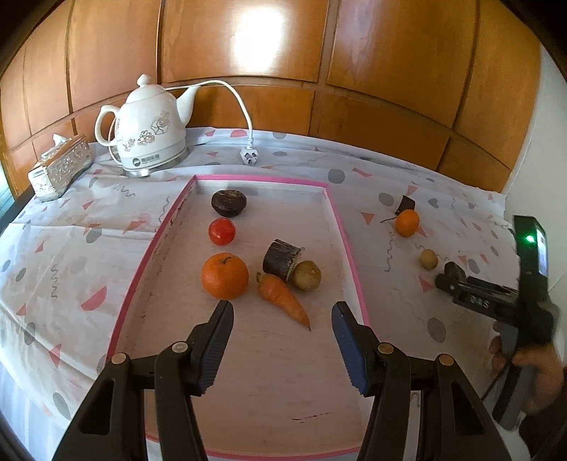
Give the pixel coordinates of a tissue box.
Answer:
(60, 167)

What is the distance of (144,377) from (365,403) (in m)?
0.145

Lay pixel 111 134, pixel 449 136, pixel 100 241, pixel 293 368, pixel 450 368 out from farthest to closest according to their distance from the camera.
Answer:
pixel 449 136
pixel 111 134
pixel 100 241
pixel 293 368
pixel 450 368

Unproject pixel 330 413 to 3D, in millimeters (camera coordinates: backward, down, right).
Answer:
(-121, 120, 35)

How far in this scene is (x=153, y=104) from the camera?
27.1 centimetres

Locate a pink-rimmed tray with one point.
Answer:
(349, 248)

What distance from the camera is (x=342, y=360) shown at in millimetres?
151

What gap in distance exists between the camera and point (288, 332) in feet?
0.546

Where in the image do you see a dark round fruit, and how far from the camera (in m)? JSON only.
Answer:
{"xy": [229, 203], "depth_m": 0.247}

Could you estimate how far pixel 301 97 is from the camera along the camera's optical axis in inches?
15.69

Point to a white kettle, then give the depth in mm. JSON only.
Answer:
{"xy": [149, 131], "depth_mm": 287}

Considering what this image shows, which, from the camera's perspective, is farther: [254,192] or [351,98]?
[351,98]

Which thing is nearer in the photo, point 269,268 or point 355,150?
point 269,268

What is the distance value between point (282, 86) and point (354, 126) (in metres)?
0.191

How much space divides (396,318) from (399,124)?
473mm

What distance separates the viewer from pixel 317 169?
1.181ft

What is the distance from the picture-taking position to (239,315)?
173 mm

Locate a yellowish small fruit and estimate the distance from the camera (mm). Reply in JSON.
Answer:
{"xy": [307, 276], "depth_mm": 183}

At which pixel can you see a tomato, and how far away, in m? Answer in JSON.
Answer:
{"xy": [222, 231], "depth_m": 0.212}

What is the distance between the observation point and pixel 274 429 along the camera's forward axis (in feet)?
0.363

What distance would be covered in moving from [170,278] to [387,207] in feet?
1.103

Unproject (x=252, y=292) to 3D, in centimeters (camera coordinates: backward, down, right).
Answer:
(-18.9, 4.0, -2.6)

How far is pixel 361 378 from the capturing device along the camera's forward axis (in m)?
0.064
